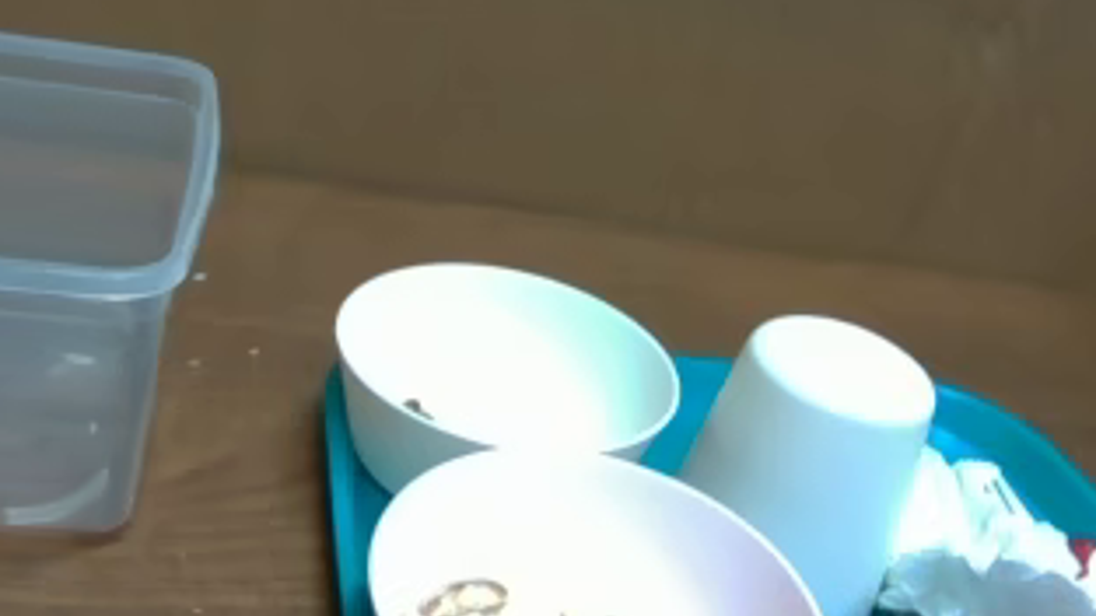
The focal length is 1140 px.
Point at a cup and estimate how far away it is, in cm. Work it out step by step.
Location: (814, 456)
Edges: (711, 414), (902, 509)
Span in the image = sqrt((902 - 711)**2 + (509 - 414)**2) = 213 px
Physical span ~ 6.3 cm
Depth = focal length * physical span / span in the image = 1140 * 6.3 / 213 = 33.7 cm
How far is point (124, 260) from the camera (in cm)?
47.6
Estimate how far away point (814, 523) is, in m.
0.342
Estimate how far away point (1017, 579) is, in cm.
30.7
